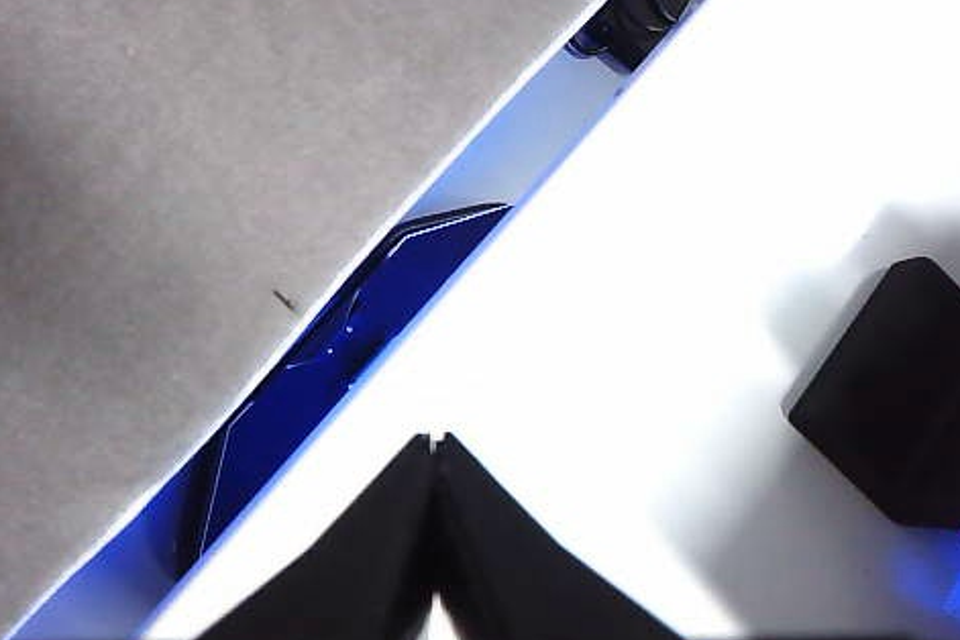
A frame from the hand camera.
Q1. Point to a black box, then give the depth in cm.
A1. (926, 398), 33.4 centimetres

